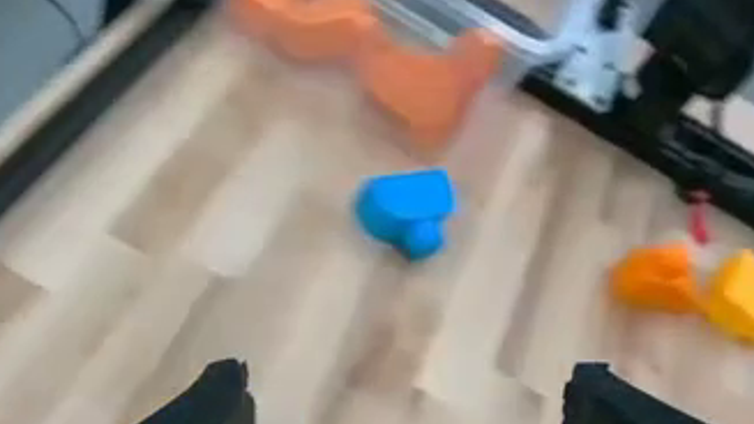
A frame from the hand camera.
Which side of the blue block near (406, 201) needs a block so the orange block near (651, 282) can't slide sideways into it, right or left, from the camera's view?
right
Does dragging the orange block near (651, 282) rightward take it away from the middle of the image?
yes
